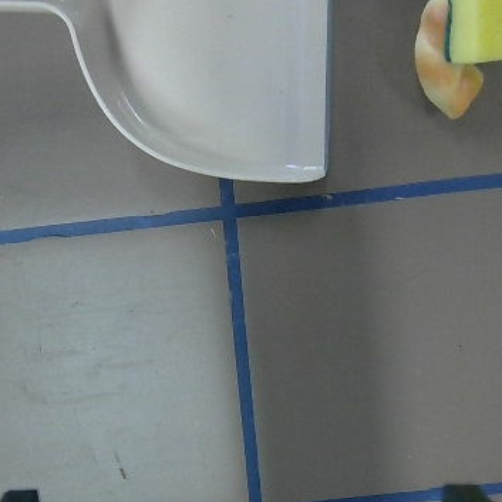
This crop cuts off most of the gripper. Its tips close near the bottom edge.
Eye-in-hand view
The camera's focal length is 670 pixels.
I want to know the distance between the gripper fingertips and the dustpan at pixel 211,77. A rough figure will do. about 36cm
